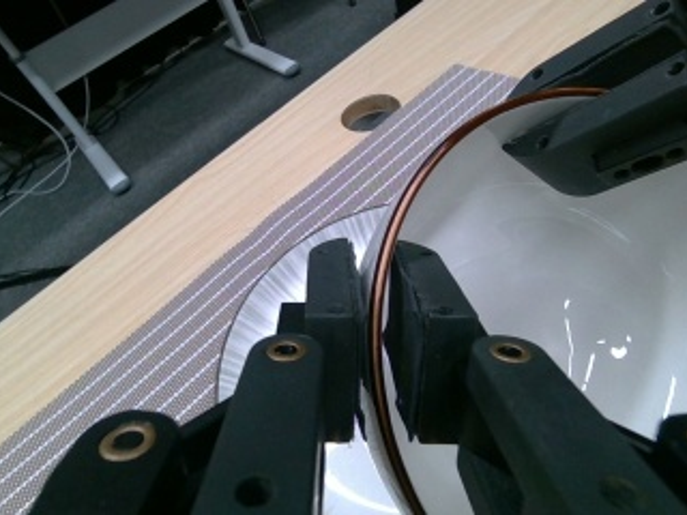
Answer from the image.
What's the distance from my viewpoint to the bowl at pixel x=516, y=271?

14.0 centimeters.

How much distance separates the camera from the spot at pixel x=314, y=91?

42.6 centimeters.

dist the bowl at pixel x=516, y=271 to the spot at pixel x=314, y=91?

33.6 centimeters.

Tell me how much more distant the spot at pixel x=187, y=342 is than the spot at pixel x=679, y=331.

15.6 centimeters.

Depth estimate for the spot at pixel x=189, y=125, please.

171.3 centimeters.

